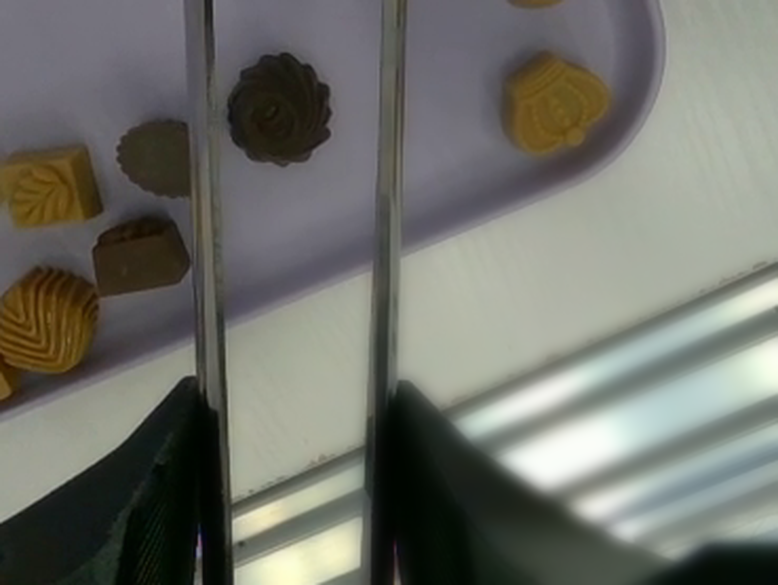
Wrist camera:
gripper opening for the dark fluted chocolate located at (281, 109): 3 cm
